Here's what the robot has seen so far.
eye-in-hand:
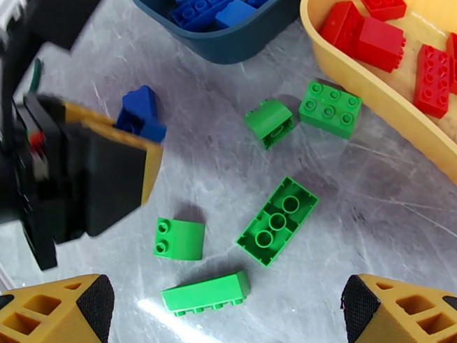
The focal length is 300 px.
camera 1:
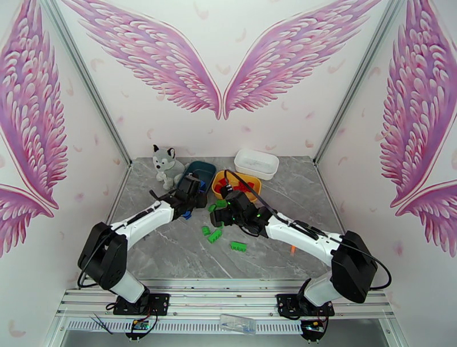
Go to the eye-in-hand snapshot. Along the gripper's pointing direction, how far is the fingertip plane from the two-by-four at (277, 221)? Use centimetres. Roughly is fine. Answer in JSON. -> {"result_cm": 11}
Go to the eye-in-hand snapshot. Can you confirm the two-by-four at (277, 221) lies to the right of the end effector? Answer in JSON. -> {"result": true}
